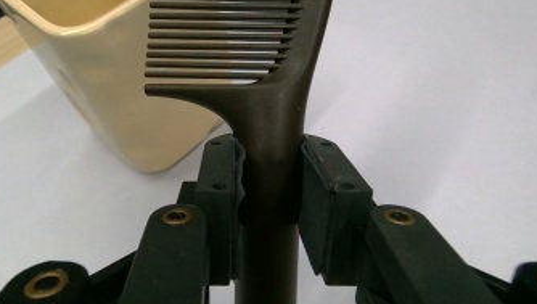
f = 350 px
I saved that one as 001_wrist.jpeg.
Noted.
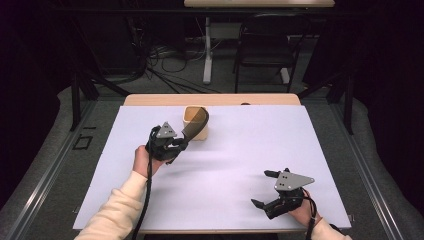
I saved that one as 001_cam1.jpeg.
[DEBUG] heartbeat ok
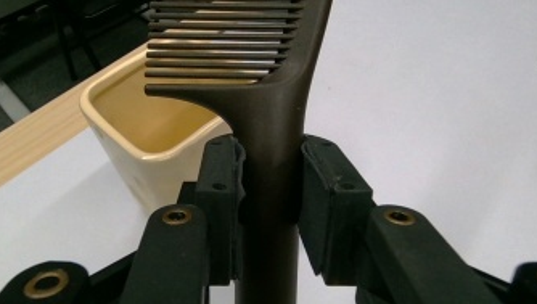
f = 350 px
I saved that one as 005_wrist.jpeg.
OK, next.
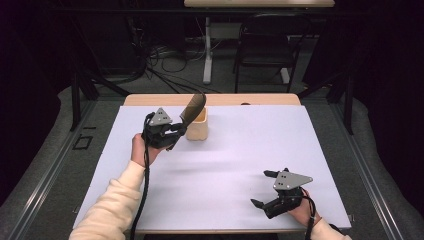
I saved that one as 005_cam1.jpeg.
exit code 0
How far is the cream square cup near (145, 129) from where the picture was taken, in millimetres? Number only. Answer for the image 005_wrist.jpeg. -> 234
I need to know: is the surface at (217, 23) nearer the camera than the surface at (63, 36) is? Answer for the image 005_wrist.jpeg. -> Yes
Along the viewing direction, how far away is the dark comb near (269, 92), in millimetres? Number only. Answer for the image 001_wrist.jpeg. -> 96
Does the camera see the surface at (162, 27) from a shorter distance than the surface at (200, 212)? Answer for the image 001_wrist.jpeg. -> No
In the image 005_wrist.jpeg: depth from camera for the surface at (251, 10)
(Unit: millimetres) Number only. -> 97
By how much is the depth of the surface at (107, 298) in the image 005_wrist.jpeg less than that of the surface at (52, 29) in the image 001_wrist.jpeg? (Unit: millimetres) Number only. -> 57
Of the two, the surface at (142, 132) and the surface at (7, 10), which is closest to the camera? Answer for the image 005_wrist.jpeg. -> surface at (142, 132)
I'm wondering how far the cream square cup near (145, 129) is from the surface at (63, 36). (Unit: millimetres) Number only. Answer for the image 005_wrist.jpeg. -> 1339
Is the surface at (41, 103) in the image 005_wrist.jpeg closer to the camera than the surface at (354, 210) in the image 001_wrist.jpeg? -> No
